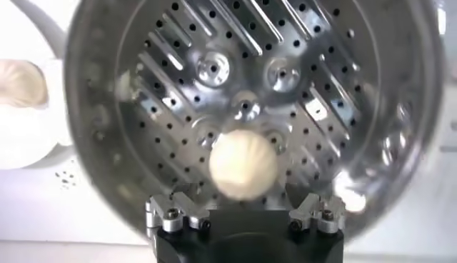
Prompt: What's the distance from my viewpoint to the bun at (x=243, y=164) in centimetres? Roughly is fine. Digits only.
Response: 23

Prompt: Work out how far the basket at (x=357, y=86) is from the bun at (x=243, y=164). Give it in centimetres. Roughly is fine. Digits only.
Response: 15

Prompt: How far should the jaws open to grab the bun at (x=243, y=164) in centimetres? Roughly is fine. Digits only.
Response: 7

